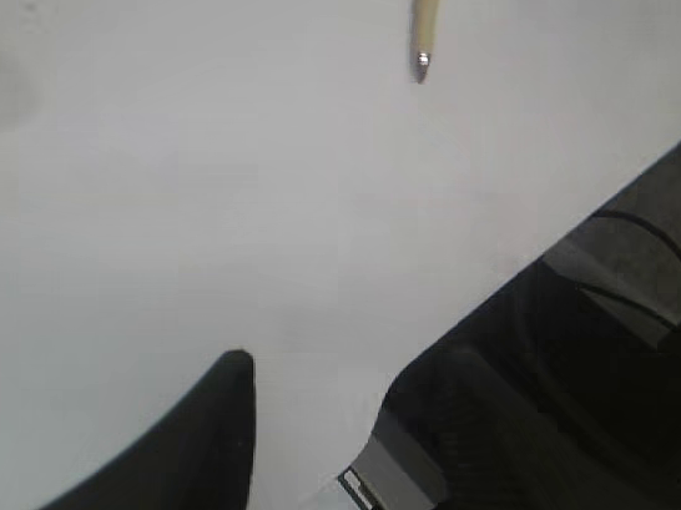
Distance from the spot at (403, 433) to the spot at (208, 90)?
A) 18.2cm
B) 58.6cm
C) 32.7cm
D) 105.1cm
B
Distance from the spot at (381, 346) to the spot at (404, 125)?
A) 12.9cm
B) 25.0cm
A
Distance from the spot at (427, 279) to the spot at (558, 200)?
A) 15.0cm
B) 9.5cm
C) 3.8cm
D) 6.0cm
B
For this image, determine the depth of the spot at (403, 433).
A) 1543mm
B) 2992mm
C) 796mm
C
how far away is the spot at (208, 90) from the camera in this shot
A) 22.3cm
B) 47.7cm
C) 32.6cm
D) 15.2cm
C
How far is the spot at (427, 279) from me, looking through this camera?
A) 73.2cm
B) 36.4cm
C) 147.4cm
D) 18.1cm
B
